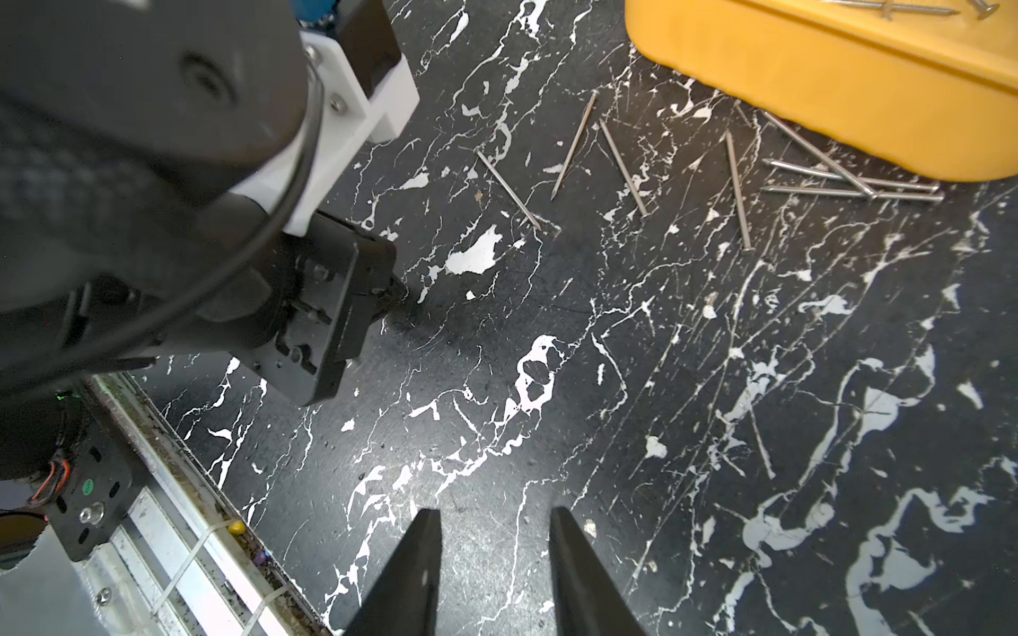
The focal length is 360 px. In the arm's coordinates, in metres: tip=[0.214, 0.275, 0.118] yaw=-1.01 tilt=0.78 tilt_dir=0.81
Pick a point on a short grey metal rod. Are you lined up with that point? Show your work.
Short grey metal rod: at (832, 164)
Where the gripper would land if it went straight down: (542, 479)
Gap right in the picture ≈ 0.160 m
Gap up in the picture ≈ 0.151 m
Picture right, in the arm's axes = (cos(yaw), sin(yaw)) = (cos(-1.01), sin(-1.01)) = (0.532, -0.847)
Picture up, in the arm's axes = (-sin(yaw), cos(yaw)) = (0.847, 0.532)
Move = gap right · picture right + gap up · picture up = 0.160 · (0.532, -0.847) + 0.151 · (0.847, 0.532) = (0.213, -0.055) m
Target = tip + move = (0.214, 0.275) + (0.213, -0.055) = (0.427, 0.220) m
Distance to move = √(0.213² + (-0.055)²) = 0.220 m
Lined up (within 0.02 m)? 0.220 ≥ 0.02, so no
